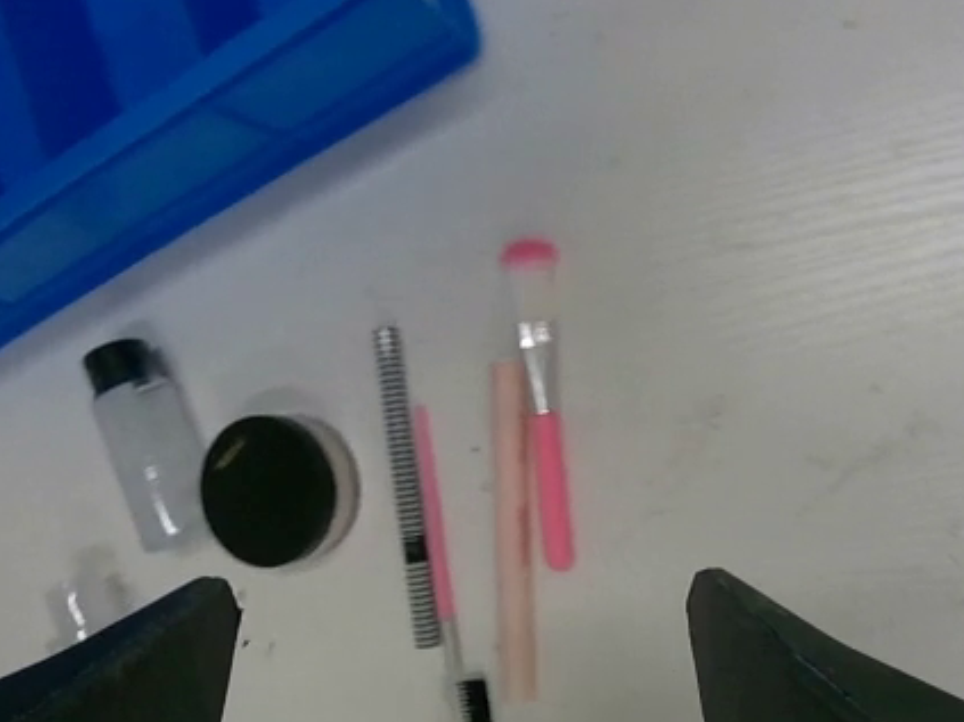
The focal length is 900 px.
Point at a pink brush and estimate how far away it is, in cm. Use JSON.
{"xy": [529, 260], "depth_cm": 33.7}
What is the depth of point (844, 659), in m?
0.10
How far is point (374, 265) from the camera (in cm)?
36.5
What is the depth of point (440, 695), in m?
0.37
